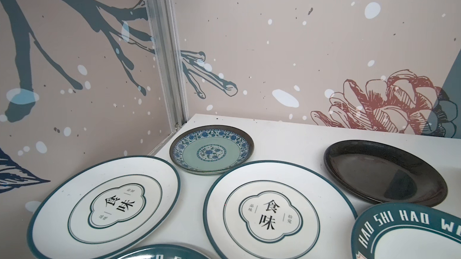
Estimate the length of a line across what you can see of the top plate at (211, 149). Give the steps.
True size: about 15.2 cm
Edges: (169, 151), (253, 147)
Size in pixels = sqrt((253 - 169)^2 + (151 - 147)^2) = 84 px
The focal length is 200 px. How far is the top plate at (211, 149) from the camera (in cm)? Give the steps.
Distance = focal length * true size / size in pixels = 200 * 15.2 / 84 = 36.2 cm
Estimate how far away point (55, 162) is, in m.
0.28
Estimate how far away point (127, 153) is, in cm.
40.7
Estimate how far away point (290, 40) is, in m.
0.40
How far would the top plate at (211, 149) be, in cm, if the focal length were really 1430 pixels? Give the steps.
Distance = focal length * true size / size in pixels = 1430 * 15.2 / 84 = 258.8 cm
